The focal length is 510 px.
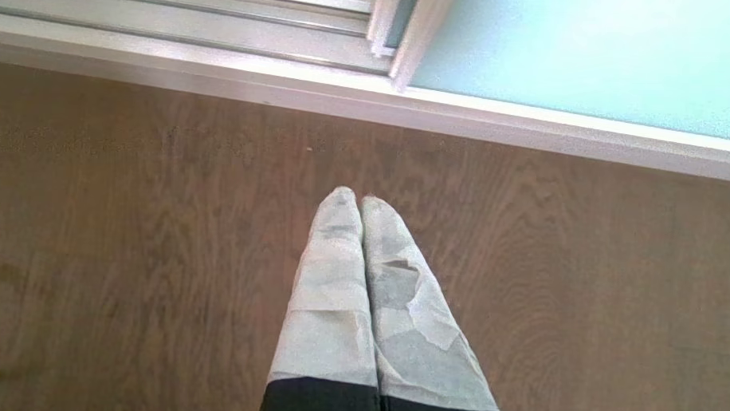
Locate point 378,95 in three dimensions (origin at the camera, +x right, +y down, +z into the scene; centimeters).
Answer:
(1.4, -12.4, 59.3)

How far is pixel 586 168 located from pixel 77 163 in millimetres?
638

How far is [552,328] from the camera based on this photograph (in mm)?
649

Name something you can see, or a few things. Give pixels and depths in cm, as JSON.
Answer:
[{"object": "floor", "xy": [115, 266], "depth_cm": 57.6}]

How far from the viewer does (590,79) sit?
1.702 ft

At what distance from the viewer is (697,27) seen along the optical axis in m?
0.428

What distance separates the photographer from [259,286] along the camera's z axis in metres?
0.598

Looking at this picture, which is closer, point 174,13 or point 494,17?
point 494,17

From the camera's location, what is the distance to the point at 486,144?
0.673 metres

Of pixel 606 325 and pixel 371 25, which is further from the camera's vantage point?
pixel 606 325

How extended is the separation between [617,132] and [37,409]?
28.87 inches

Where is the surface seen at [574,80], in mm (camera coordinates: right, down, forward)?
(200, -120, 525)

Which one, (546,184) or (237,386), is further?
(546,184)

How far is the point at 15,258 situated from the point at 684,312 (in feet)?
2.714

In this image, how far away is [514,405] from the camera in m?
0.623

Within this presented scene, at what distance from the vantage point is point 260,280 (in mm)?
599

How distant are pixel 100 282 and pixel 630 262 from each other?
65.8cm

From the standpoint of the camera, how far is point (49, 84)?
600 millimetres
